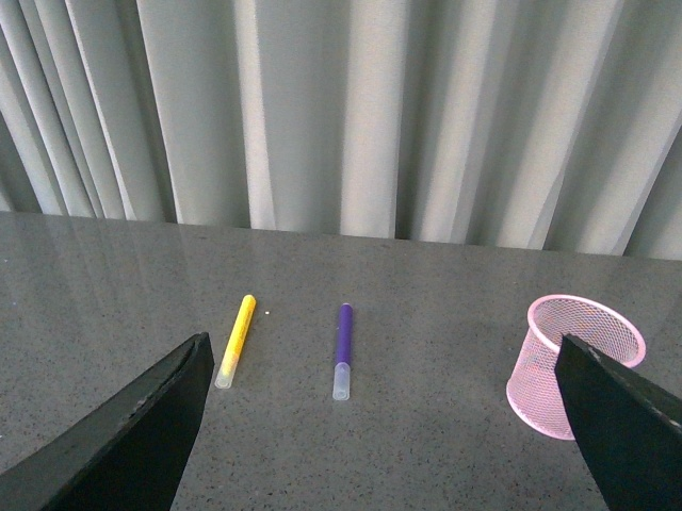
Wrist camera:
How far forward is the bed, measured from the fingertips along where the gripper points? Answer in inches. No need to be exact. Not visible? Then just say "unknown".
unknown
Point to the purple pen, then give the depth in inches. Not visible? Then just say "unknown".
341,349, 17 inches
